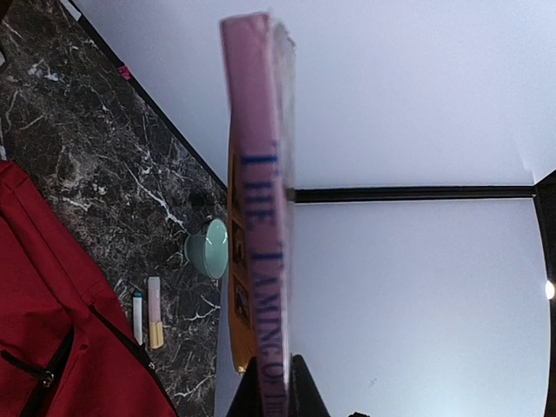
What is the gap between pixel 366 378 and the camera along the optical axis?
0.642 m

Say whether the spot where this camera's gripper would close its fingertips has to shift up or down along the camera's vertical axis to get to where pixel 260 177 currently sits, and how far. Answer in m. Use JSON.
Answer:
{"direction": "up", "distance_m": 0.059}

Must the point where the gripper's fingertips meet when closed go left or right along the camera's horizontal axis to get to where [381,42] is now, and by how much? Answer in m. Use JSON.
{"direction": "right", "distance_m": 0.152}

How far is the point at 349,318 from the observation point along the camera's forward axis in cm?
71.0

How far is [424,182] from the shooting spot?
2.430ft

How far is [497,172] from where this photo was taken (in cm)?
64.4

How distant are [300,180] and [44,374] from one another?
692 millimetres

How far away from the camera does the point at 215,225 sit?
0.568 meters

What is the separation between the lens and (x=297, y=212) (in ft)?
2.781

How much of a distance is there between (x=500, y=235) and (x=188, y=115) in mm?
867

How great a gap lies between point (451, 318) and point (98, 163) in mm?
830

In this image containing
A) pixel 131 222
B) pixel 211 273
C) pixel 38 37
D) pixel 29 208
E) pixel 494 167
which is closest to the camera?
pixel 29 208

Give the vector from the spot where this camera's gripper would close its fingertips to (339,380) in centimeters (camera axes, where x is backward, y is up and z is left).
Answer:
(-56.4, -37.6, -17.2)

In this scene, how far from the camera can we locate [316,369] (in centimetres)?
67.9

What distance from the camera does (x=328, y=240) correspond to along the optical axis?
79.9 centimetres

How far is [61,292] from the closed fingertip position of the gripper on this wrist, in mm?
264

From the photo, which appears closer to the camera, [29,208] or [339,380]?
[29,208]

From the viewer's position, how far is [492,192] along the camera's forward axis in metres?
0.708

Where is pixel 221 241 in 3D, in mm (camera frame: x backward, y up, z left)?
(-610, -65, 102)

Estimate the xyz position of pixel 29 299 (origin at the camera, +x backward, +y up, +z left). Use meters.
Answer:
(-0.198, -0.080, 0.216)

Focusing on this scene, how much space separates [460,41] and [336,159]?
0.391 m

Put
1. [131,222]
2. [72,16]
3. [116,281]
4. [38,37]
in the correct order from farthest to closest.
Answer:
[131,222], [116,281], [72,16], [38,37]

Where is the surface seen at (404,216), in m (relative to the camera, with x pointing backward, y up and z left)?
(-0.772, -0.020, -0.372)

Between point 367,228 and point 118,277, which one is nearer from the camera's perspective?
point 118,277

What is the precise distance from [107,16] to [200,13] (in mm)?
130

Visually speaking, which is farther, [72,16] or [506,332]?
[506,332]

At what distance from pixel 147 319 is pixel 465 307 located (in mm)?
747
